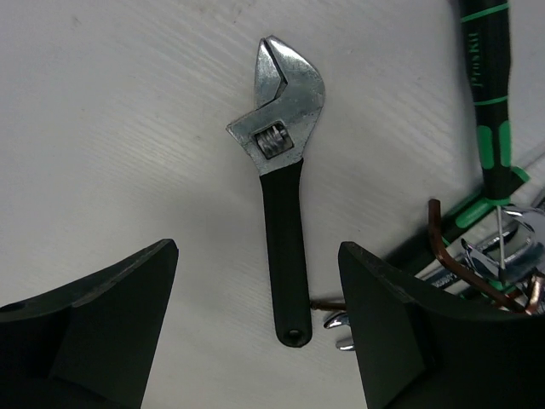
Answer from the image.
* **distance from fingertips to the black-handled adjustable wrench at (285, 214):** 3.5 cm
